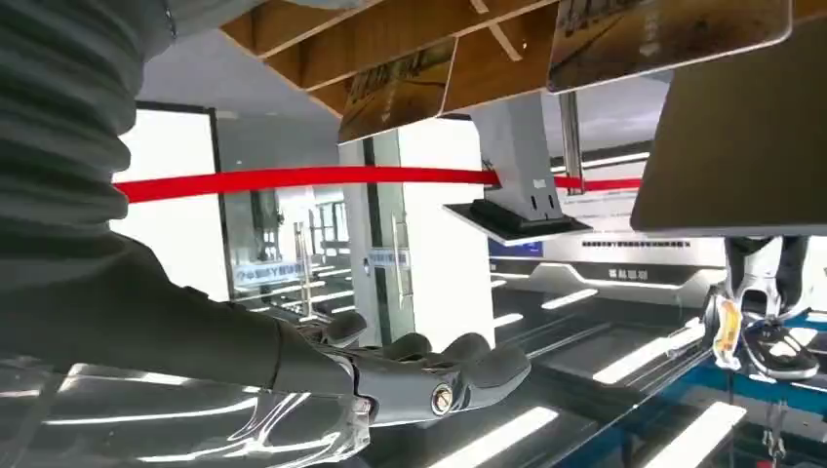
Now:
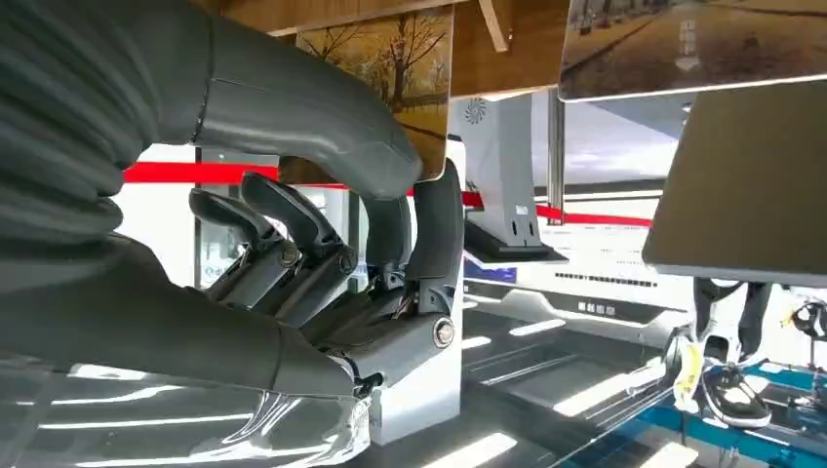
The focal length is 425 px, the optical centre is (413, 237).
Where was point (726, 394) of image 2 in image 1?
[769, 348]
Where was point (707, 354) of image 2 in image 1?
[745, 309]
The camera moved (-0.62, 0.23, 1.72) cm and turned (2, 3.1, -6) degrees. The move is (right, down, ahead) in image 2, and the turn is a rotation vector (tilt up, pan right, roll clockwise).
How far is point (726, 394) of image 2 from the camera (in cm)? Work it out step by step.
Match in image 1: (769, 348)
Lens distortion: small
Corrected for the turn = (769, 348) rotated by (-2, -3.1, 6) degrees = (722, 393)
Disparity in x = 722 − 726 = -4 px, too small to triangulate
Depth ≈ 176.9 cm
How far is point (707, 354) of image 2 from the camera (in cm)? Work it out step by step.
Match in image 1: (745, 309)
Lens distortion: small
Corrected for the turn = (745, 309) rotated by (-2, -3.1, 6) degrees = (702, 353)
Disparity in x = 702 − 707 = -5 px, too small to triangulate
Depth ≈ 160.5 cm
